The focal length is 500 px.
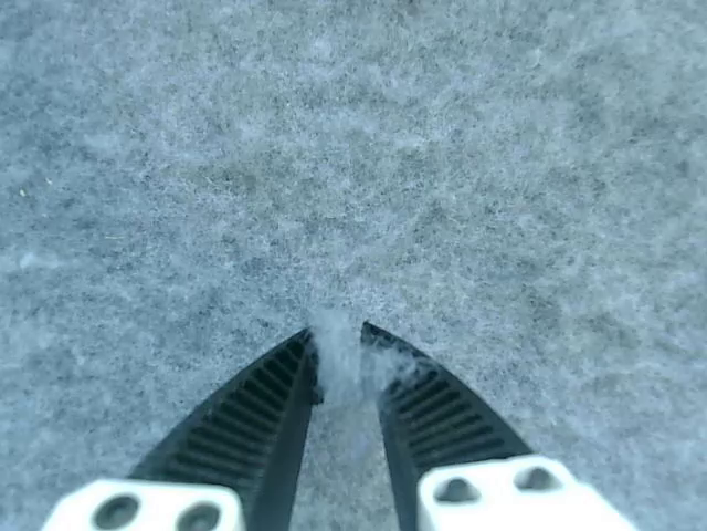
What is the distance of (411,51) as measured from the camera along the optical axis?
0.466 ft

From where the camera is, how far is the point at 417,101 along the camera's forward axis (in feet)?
0.46

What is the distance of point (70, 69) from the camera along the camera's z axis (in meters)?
0.15

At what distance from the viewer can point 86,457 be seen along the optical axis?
0.14 metres

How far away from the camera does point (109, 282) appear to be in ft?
0.46

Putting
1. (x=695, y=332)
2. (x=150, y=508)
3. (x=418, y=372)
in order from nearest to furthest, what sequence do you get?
(x=150, y=508) → (x=418, y=372) → (x=695, y=332)

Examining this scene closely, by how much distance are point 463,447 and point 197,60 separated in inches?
4.97

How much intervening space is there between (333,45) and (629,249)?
99mm

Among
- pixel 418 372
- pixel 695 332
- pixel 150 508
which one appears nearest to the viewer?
pixel 150 508

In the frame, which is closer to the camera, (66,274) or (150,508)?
(150,508)

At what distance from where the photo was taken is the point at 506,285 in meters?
0.13

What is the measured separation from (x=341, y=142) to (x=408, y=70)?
0.03 metres

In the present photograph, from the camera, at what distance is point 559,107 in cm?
13.8

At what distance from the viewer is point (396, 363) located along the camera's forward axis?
4.40 inches

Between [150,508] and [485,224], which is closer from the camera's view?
[150,508]

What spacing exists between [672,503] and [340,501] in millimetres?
84

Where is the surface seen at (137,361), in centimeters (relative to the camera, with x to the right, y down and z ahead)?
(-6.0, 2.7, 13.8)

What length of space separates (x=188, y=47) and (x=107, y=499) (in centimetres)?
12.4

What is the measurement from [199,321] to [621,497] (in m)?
0.12

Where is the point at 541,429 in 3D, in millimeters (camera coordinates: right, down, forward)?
(49, 43, 130)

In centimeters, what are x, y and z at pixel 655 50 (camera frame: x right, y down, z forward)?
(8.3, -5.9, 13.8)

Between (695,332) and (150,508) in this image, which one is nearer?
(150,508)

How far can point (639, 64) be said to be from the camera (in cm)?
13.8
